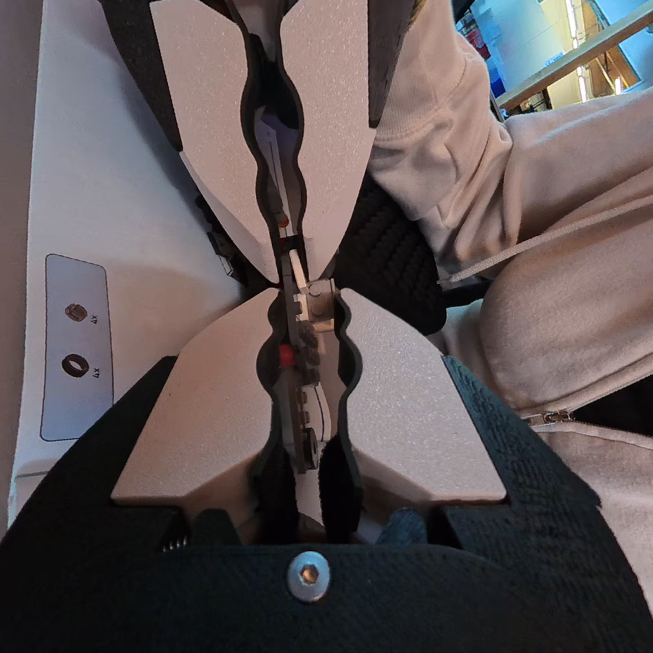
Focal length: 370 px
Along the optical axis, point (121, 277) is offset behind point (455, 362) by 1.3 inches.
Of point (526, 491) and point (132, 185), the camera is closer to point (526, 491).
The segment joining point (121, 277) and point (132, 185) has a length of 1.6 inches.
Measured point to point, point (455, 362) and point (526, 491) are 1.3 inches apart.
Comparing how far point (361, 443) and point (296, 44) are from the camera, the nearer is point (361, 443).
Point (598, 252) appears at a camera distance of 9.9 inches.
